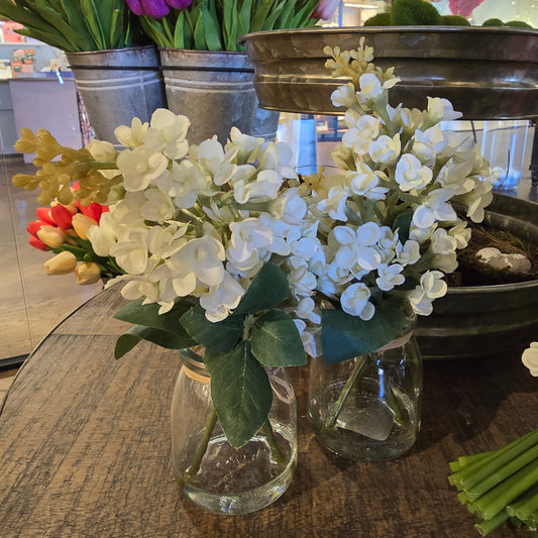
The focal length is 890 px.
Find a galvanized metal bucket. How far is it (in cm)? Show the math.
Pixel: (118, 86)
Edge pixels: (81, 95), (162, 76)
Span in pixels = √((162 - 81)² + (95 - 76)²) = 83 px
True span ≈ 11.9 cm
Depth = focal length × true span / span in pixels = 890 × 11.9 / 83 = 127.6 cm
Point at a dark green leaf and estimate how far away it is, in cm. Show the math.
Pixel: (239, 393)
Edge pixels: (232, 350), (247, 441)
Span in pixels = √((247 - 232)² + (441 - 350)²) = 92 px
True span ≈ 6.1 cm
Depth = focal length × true span / span in pixels = 890 × 6.1 / 92 = 59.0 cm
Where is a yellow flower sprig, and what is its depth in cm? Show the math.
Pixel: (63, 171)
Edge pixels: (15, 149), (109, 191)
Span in pixels = √((109 - 15)² + (191 - 149)²) = 103 px
True span ≈ 6.2 cm
Depth = focal length × true span / span in pixels = 890 × 6.2 / 103 = 53.6 cm
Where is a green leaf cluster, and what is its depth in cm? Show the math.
Pixel: (228, 346)
Edge pixels: (123, 308), (305, 362)
Span in pixels = √((305 - 123)² + (362 - 308)²) = 190 px
True span ≈ 12.7 cm
Depth = focal length × true span / span in pixels = 890 × 12.7 / 190 = 59.5 cm
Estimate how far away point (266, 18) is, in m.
1.29
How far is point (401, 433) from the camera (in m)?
0.76
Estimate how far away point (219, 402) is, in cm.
59.2
